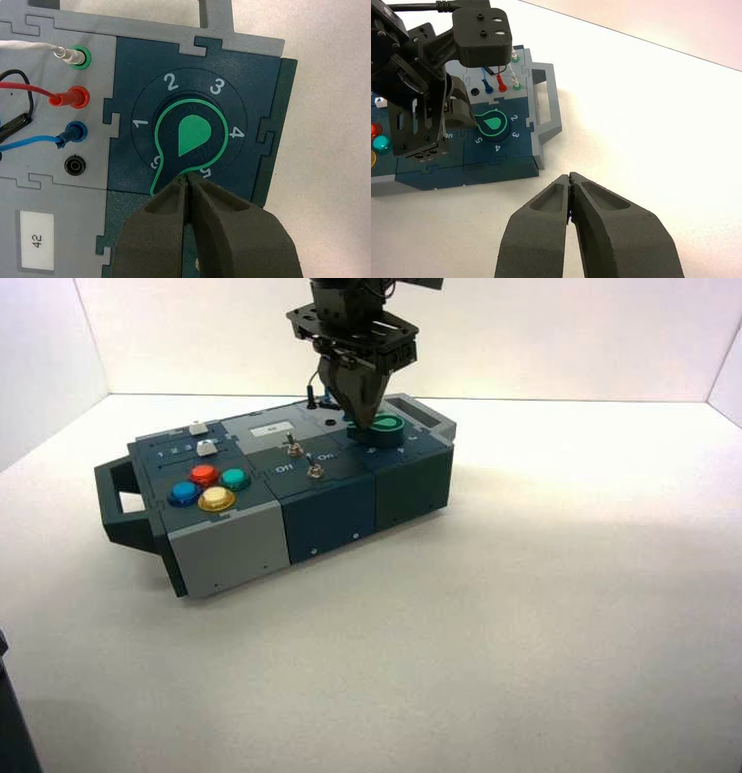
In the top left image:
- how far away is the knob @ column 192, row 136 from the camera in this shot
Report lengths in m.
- about 0.141 m
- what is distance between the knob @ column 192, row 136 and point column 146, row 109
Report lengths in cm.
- about 3.7 cm
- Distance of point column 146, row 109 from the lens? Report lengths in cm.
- about 15.7 cm
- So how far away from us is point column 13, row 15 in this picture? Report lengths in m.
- about 0.139 m
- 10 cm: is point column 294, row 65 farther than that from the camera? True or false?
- true
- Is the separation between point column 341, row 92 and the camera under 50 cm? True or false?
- true
